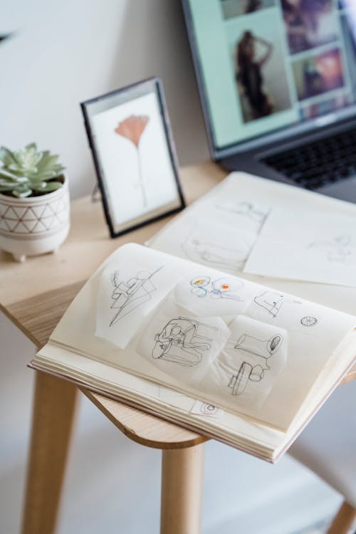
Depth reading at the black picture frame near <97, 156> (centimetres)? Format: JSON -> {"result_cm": 136}
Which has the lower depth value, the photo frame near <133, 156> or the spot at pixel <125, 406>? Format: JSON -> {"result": "spot at pixel <125, 406>"}
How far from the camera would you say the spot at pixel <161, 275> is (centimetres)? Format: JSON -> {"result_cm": 125}
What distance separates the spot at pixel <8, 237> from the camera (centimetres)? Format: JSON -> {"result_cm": 134}
